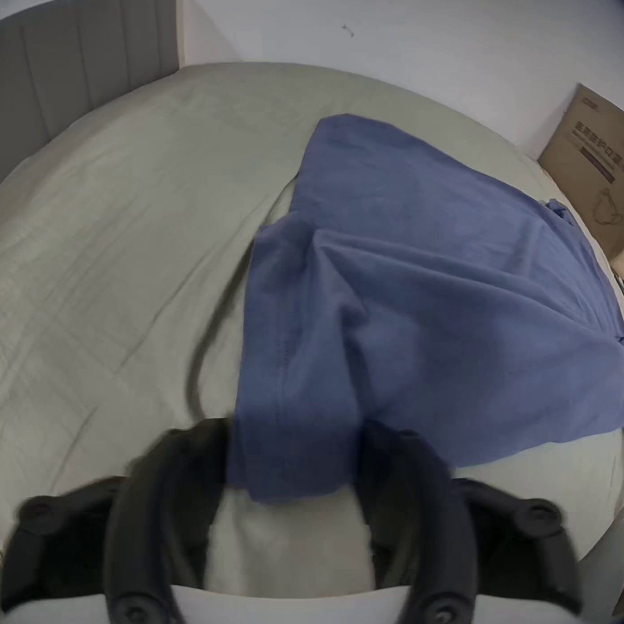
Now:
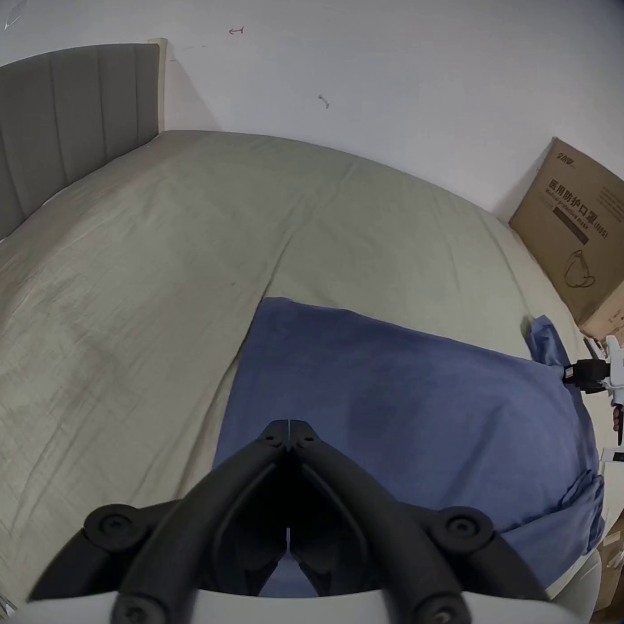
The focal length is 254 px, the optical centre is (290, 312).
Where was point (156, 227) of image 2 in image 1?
[197, 109]
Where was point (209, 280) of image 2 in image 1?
[259, 132]
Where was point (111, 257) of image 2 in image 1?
[152, 130]
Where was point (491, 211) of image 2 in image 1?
[520, 147]
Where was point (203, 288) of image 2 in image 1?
[254, 137]
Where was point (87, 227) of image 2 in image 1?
[122, 121]
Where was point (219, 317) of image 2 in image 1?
[275, 152]
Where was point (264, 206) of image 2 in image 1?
[302, 98]
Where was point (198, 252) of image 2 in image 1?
[244, 119]
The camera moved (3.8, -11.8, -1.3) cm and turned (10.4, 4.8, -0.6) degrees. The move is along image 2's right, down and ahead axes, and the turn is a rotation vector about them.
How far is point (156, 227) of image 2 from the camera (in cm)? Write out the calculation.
In image 1: (197, 109)
Lens distortion: too large to triangulate
Depth ≈ 32.5 cm
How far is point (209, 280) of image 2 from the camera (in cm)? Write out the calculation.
In image 1: (259, 132)
Lens distortion: too large to triangulate
Depth ≈ 27.8 cm
